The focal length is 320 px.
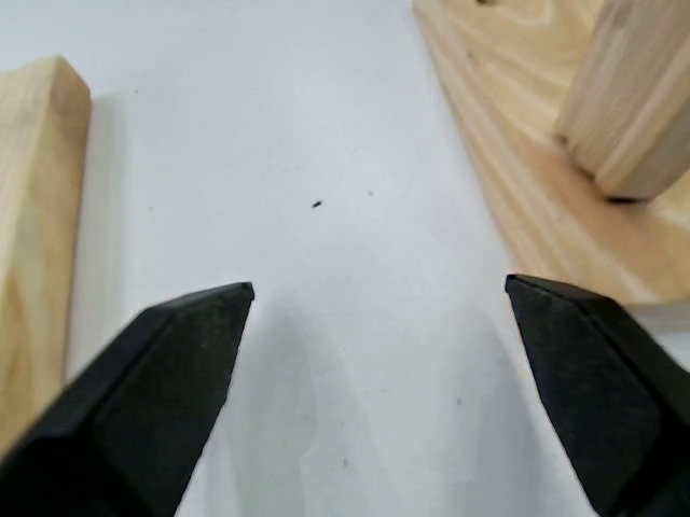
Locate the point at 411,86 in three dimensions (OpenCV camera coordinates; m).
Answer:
(0.026, -0.101, 0.176)

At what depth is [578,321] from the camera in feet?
0.22

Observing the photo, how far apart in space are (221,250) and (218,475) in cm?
7.5

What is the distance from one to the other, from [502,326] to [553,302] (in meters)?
0.04

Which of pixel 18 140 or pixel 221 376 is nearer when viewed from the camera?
pixel 221 376

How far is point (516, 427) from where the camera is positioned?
9.6 cm

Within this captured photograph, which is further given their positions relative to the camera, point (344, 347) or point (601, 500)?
point (344, 347)

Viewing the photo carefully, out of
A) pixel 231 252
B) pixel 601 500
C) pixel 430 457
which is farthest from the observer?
pixel 231 252

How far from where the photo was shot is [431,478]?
0.295ft

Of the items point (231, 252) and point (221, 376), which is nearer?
point (221, 376)

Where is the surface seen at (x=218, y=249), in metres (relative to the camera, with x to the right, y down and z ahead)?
(-0.055, -0.010, 0.125)

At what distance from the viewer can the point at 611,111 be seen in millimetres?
108

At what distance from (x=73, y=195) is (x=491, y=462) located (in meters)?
0.18

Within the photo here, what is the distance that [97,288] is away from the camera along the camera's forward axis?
0.12 m

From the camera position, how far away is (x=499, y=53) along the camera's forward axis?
165 millimetres

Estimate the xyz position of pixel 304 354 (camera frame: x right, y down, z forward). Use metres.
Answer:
(-0.019, 0.026, 0.106)

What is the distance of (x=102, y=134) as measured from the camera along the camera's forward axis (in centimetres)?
15.7

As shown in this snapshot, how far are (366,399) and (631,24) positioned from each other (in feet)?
0.45

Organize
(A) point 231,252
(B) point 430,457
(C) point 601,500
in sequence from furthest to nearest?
(A) point 231,252 → (B) point 430,457 → (C) point 601,500

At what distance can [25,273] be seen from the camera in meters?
0.10

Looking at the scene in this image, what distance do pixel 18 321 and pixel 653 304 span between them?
193 millimetres

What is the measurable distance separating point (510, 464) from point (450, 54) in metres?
0.18

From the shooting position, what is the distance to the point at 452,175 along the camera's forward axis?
0.14 metres
